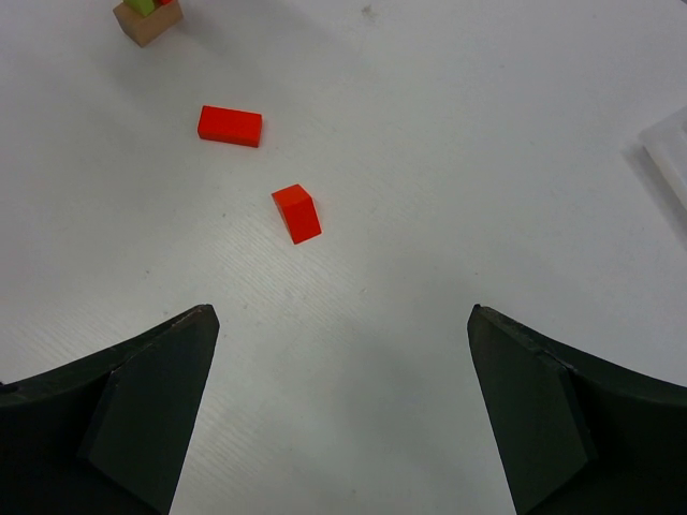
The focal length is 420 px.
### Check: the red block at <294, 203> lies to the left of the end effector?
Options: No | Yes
Yes

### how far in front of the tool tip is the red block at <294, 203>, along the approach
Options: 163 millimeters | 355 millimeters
163 millimeters

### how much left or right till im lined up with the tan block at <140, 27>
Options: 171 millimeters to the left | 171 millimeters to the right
171 millimeters to the left

